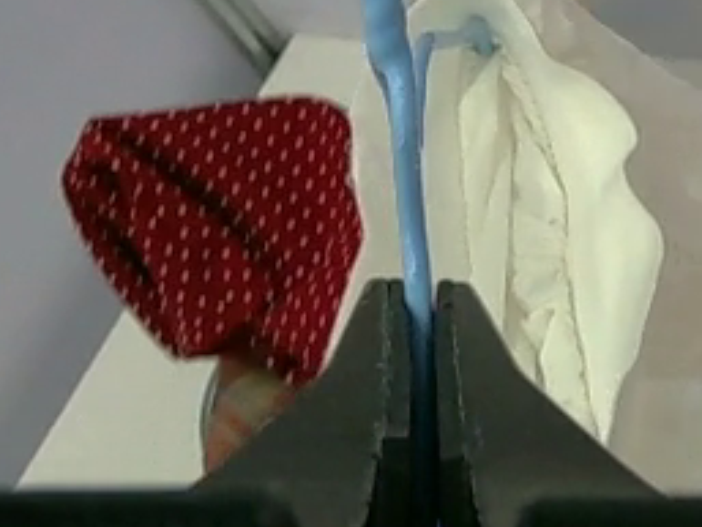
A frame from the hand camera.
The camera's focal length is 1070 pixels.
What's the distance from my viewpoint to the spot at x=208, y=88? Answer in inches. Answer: 40 inches
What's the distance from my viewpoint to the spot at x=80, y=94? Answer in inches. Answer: 36 inches
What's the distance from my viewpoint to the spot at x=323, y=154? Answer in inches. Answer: 24 inches
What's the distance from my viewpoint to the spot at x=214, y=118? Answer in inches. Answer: 25 inches
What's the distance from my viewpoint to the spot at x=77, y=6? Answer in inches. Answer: 35 inches
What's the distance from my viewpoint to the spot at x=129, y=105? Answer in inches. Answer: 38 inches
